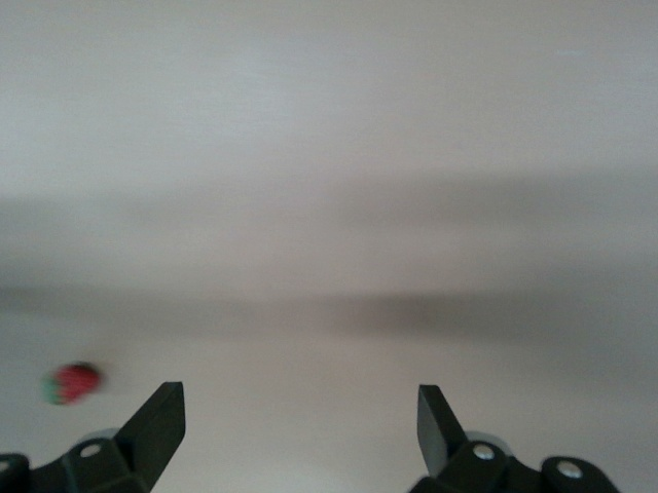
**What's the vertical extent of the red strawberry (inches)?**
0.6 inches.

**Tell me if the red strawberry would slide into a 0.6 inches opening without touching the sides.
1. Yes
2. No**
2

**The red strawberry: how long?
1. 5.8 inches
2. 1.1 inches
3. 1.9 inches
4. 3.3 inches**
3

